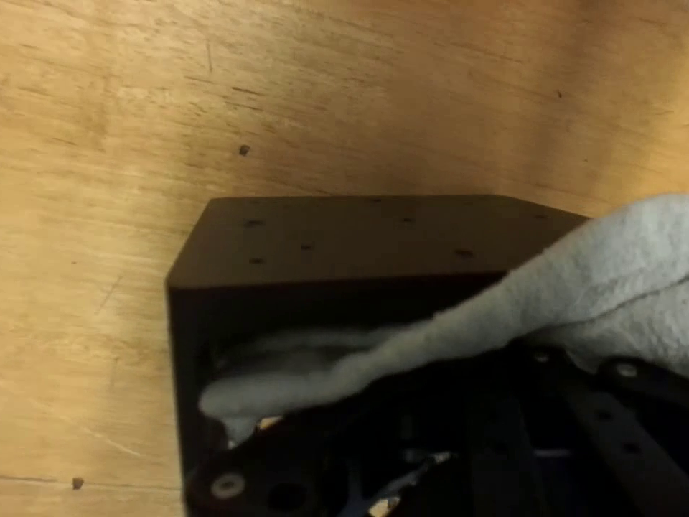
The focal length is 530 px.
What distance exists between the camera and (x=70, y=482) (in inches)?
9.78

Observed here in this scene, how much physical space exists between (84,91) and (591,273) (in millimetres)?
196

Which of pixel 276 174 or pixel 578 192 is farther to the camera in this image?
pixel 578 192

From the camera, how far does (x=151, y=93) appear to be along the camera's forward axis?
0.216 m

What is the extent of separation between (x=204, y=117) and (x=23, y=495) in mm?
187

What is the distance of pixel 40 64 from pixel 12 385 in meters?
0.132

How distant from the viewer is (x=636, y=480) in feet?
0.237

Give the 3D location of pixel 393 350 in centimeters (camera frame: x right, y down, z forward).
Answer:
(1.1, 2.0, 11.6)

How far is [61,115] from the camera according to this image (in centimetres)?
21.3

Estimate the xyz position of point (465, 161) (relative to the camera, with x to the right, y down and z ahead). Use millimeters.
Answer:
(57, -46, 244)

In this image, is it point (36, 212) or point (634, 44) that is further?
point (634, 44)

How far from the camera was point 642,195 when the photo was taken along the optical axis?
0.869ft

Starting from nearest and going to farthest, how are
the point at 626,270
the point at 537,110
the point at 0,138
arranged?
1. the point at 626,270
2. the point at 0,138
3. the point at 537,110

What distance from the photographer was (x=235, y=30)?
0.708ft

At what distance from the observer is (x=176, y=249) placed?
0.232 metres

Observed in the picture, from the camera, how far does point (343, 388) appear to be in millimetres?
110

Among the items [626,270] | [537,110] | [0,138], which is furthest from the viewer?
[537,110]

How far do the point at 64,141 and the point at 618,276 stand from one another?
0.205 m

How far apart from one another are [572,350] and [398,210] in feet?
0.335

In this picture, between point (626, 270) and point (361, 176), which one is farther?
point (361, 176)

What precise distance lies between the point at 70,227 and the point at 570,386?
0.658ft

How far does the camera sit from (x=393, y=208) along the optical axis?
213 millimetres

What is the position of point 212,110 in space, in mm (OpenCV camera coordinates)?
(-54, -61, 221)
